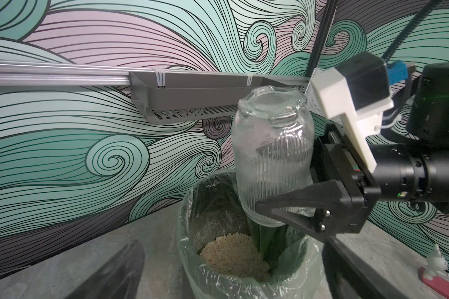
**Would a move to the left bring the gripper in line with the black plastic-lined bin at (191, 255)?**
Yes

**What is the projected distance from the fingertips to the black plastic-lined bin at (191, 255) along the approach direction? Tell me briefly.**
0.078 meters ahead.

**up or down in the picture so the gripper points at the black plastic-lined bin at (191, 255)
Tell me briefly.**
Down, toward the black plastic-lined bin at (191, 255).

